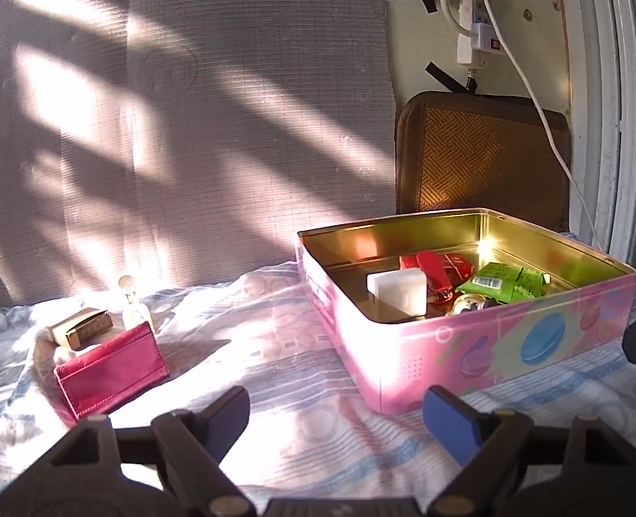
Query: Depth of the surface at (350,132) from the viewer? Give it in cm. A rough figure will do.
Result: 52 centimetres
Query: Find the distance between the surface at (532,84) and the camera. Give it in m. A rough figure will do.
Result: 0.55 metres
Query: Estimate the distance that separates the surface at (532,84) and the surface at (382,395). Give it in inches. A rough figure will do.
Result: 24 inches
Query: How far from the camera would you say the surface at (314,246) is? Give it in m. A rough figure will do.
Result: 0.53 metres
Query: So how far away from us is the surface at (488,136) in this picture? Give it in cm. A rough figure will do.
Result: 53 centimetres
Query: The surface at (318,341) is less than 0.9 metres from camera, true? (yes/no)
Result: Yes
